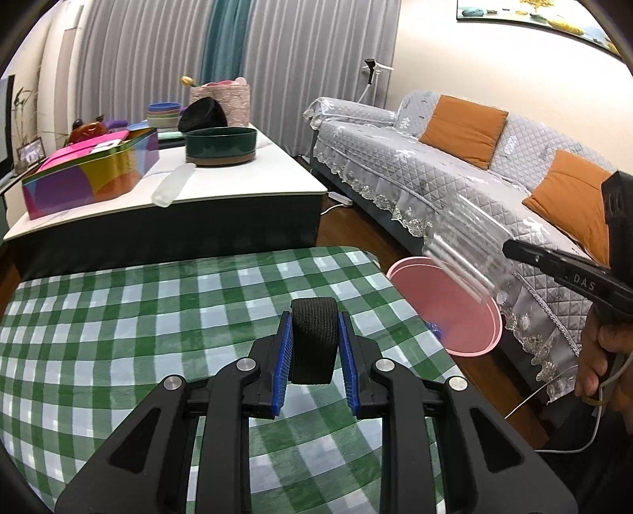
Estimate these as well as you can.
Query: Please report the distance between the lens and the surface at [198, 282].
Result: Around 29.8 cm.
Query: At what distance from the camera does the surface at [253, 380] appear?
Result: About 7.4 cm from the camera.
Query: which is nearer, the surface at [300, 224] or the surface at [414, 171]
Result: The surface at [300, 224] sits closer.
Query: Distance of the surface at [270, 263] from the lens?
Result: About 35.0 cm from the camera.
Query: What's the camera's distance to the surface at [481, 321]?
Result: The depth is 40.7 cm.
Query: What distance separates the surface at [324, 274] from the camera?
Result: Around 34.9 cm.
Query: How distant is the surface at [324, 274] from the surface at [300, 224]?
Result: About 8.3 cm apart.
